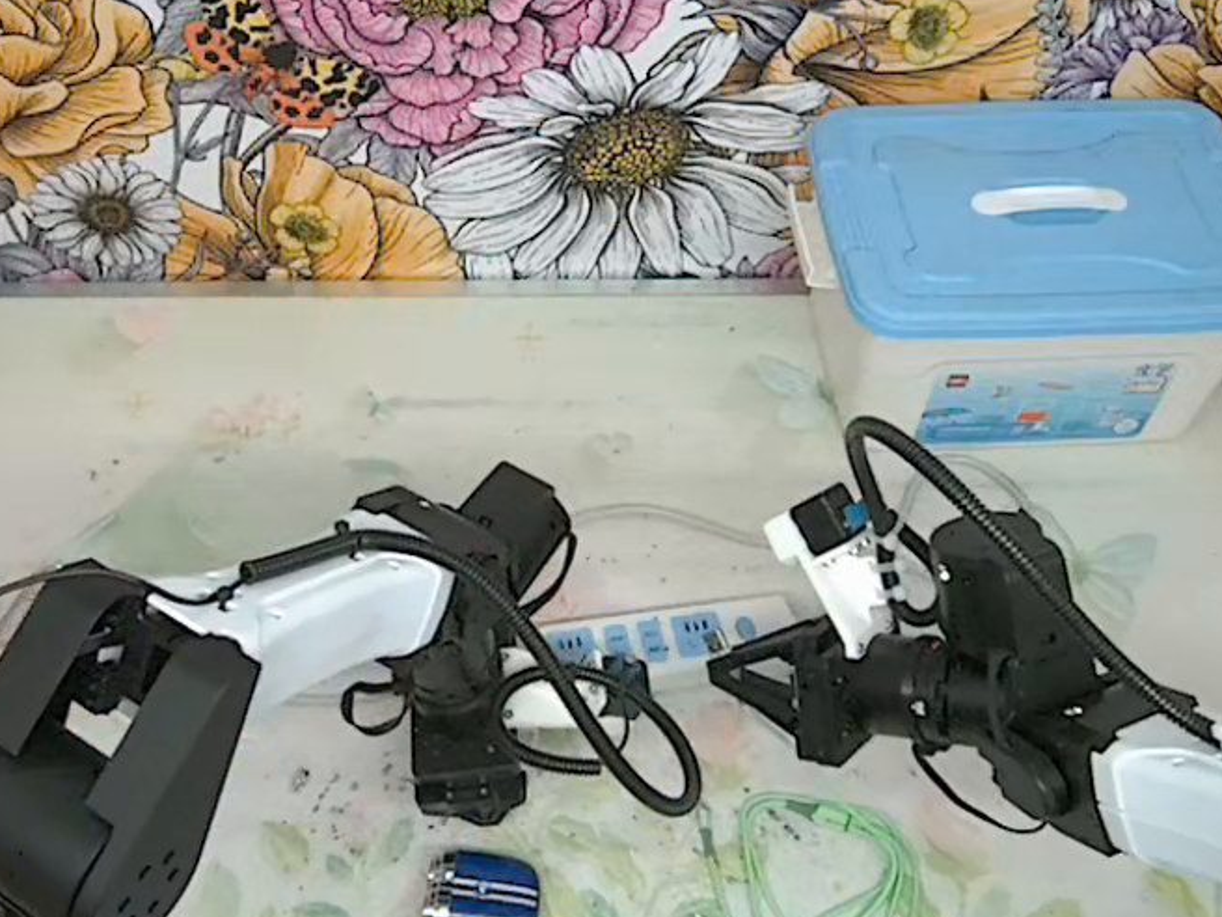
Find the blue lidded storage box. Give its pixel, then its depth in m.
(978, 273), 1.016 m
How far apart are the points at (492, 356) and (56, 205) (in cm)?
39.9
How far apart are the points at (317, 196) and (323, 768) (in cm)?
50.2
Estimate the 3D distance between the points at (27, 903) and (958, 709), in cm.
47.4
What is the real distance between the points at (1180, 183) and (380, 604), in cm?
73.4
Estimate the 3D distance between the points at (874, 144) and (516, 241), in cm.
32.2
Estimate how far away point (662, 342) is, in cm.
122.3
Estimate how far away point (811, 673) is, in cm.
77.6
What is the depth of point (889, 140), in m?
1.106
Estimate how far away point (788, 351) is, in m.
1.195
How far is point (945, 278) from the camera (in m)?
1.004
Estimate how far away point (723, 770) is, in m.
0.954
